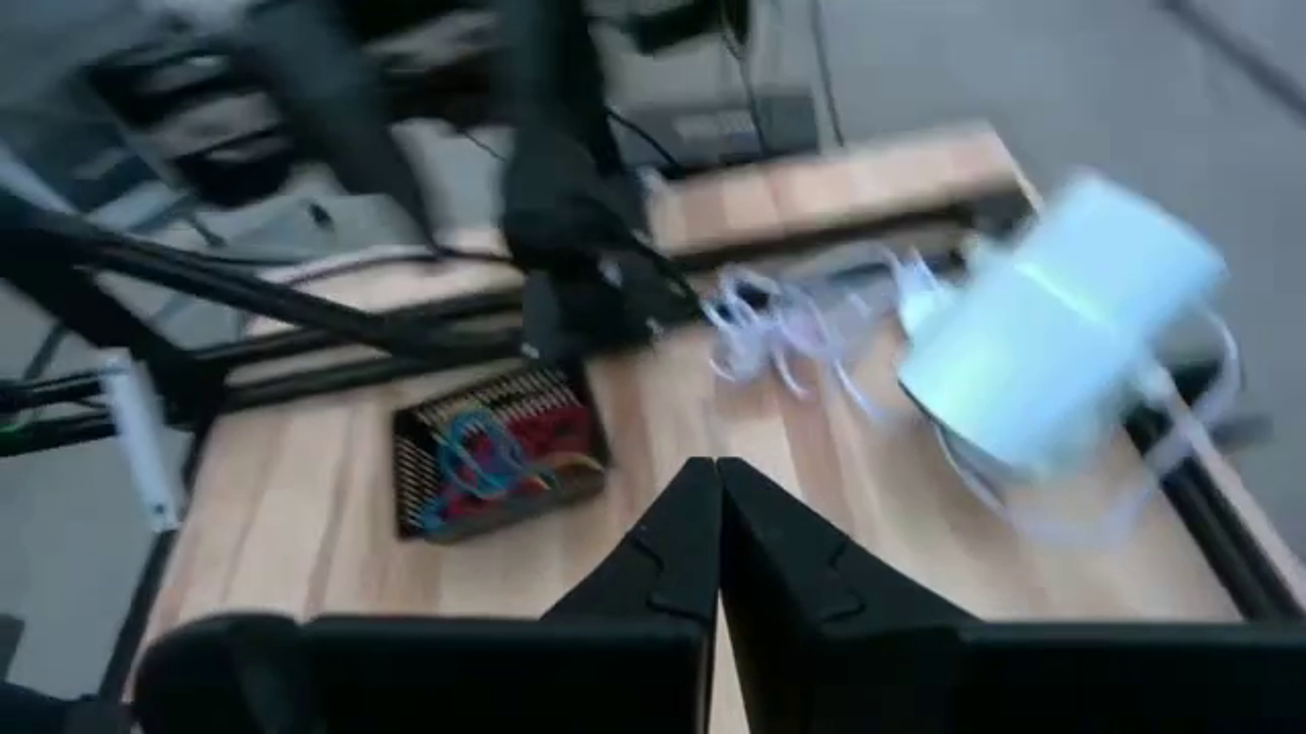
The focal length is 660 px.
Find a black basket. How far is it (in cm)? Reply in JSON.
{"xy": [537, 398], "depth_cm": 53.4}
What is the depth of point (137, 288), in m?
0.531
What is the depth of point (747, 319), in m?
0.522
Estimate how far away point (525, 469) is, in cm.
49.2
